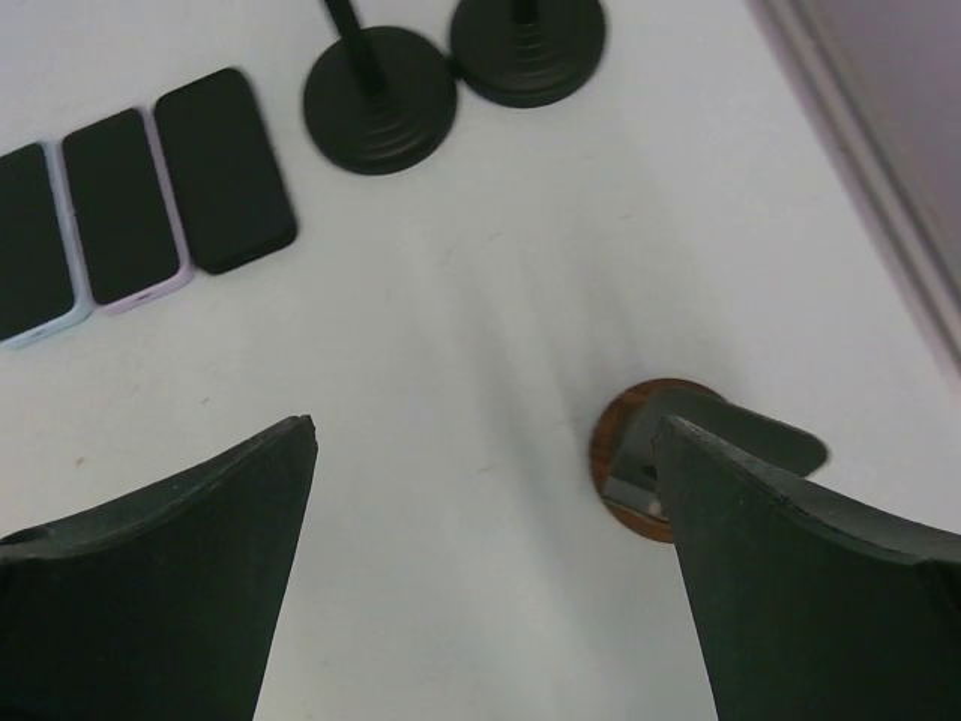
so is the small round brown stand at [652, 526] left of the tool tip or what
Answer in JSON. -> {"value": false}
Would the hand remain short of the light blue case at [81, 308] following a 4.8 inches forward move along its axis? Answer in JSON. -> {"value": true}
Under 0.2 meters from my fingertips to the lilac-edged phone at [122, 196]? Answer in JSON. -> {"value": false}
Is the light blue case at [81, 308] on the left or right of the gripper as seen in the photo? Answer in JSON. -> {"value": "left"}
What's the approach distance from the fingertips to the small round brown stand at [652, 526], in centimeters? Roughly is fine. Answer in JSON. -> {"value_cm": 5}
